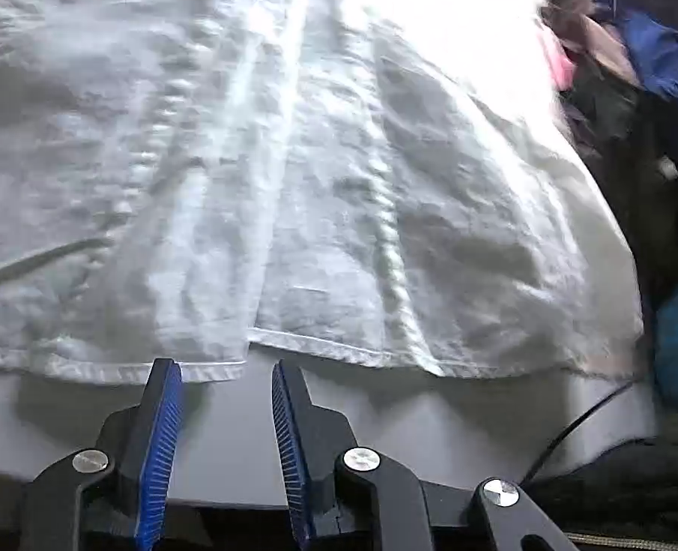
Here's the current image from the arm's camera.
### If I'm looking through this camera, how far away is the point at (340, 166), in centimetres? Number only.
20.3

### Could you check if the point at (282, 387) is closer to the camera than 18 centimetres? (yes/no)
yes

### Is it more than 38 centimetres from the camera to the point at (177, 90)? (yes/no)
no

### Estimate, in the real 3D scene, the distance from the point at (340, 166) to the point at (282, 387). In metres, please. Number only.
0.126

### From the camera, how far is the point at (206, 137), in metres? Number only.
0.165

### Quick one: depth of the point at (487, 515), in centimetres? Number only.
6.7

